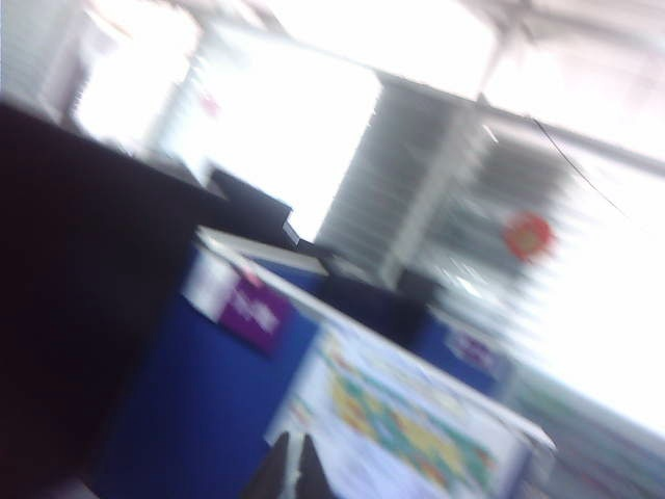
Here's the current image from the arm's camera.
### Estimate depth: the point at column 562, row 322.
Approximately 175.2 centimetres.

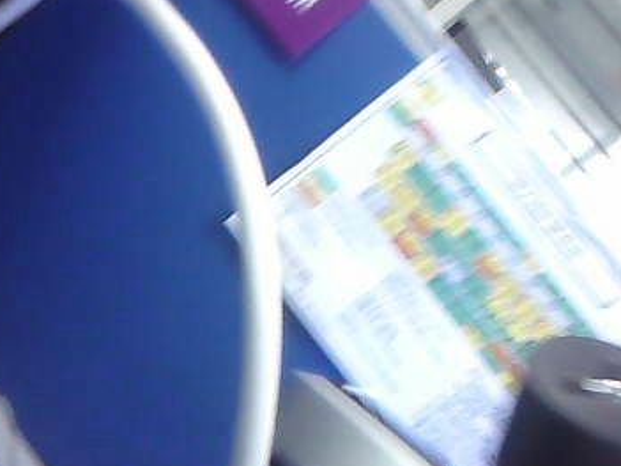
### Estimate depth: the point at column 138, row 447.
Approximately 65.0 centimetres.

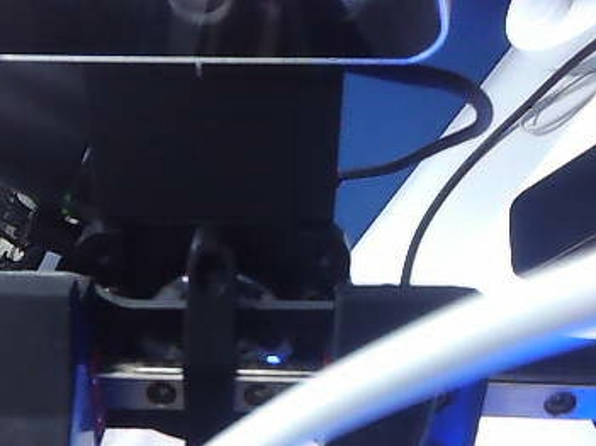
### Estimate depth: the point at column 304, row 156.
Approximately 15.9 centimetres.

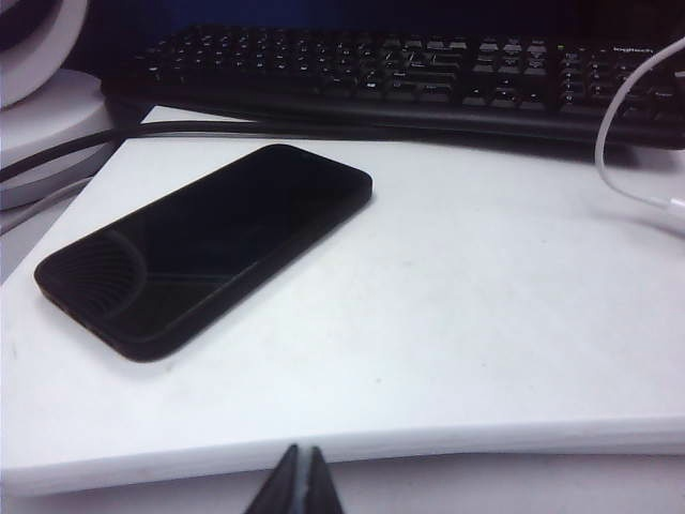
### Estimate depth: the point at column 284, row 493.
Approximately 8.1 centimetres.

